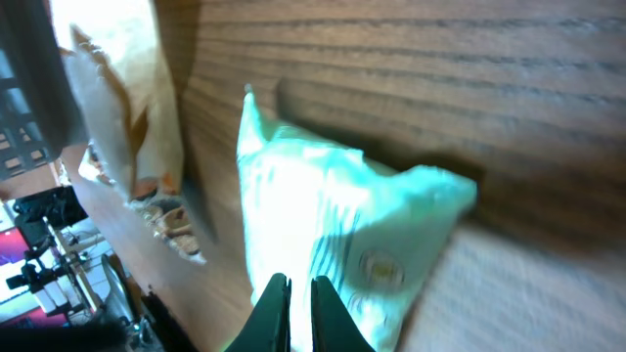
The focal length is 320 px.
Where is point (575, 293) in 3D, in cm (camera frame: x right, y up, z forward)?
(6.5, -2.9, 7.7)

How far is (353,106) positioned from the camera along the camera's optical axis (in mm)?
102

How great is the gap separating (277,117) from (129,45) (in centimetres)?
7.1

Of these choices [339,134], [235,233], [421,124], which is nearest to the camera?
[421,124]

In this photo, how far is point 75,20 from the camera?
130 millimetres

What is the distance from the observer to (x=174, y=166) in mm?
189

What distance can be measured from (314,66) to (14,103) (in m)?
0.369

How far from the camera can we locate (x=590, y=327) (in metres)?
0.077

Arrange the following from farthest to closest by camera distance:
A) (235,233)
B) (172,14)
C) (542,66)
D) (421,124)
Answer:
(235,233) → (172,14) → (421,124) → (542,66)

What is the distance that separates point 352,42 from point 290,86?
3.2cm

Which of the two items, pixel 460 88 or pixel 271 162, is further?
pixel 271 162

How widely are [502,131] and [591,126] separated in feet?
0.052

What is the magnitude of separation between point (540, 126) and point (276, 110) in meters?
0.089

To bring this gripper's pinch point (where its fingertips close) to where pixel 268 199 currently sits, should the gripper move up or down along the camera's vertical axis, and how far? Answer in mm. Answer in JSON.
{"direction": "up", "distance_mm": 26}

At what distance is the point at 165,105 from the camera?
175 mm

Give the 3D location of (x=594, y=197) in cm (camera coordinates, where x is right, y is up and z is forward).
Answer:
(6.1, -0.5, 6.7)

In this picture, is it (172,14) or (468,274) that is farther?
(172,14)

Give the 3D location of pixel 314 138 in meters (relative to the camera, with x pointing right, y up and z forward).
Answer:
(0.001, 0.012, 0.105)

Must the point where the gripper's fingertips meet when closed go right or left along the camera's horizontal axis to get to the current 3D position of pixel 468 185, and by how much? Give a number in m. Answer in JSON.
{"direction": "right", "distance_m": 0.039}

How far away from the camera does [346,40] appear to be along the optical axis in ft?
0.312

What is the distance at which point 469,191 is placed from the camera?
0.079 metres

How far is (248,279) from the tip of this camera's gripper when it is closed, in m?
0.124

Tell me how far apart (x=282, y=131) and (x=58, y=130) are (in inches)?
15.26

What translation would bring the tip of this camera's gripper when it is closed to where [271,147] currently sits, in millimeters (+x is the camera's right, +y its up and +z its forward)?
(-12, 44, 5)

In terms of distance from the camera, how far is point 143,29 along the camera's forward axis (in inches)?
5.15

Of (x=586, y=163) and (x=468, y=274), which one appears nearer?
(x=586, y=163)

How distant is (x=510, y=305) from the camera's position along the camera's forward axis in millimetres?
89
